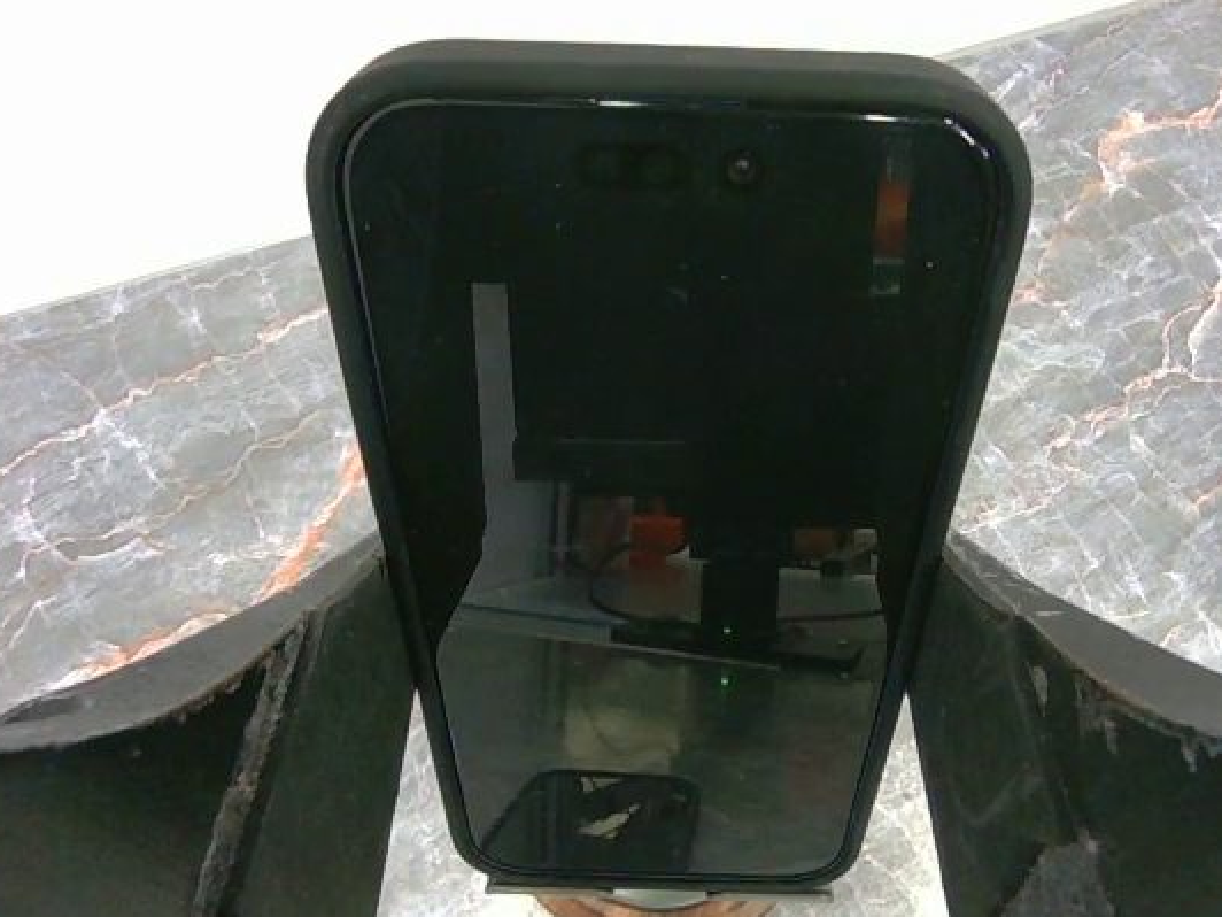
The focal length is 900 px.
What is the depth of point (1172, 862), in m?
0.07
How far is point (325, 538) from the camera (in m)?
0.26
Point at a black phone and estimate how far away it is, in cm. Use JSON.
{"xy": [669, 302], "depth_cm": 9.7}
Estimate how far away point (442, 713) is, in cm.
13.7
